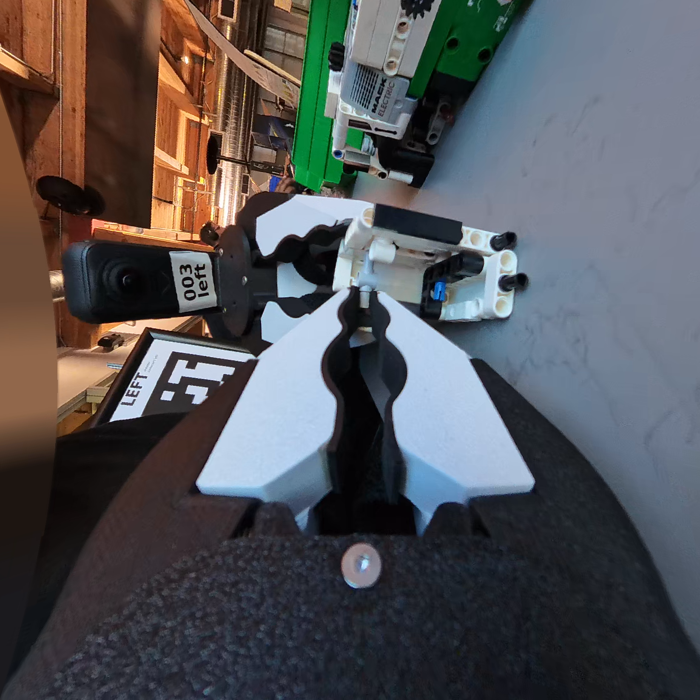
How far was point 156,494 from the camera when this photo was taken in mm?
67

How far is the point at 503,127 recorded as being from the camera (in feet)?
0.435

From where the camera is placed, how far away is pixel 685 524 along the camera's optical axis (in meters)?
0.062

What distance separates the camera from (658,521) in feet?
0.219

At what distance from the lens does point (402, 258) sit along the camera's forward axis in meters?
0.143

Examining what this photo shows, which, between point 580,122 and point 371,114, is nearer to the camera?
point 580,122

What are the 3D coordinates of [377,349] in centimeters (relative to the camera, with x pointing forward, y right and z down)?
(28.6, 2.4, -0.1)

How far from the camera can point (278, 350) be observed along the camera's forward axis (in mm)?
100

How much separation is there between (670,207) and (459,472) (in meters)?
0.072

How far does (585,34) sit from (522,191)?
0.149 feet

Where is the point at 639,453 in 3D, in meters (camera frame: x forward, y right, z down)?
(0.071, 0.062, 0.022)

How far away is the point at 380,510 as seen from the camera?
0.239m

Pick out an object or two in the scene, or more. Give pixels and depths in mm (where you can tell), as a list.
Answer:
- sub-assembly [419,256]: 138 mm
- small light-grey pin [364,280]

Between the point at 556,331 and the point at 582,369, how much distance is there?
0.047ft

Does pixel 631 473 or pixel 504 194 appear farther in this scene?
pixel 504 194

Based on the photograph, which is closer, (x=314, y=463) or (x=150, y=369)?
(x=314, y=463)

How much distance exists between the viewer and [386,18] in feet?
0.445

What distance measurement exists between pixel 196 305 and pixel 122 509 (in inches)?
7.62
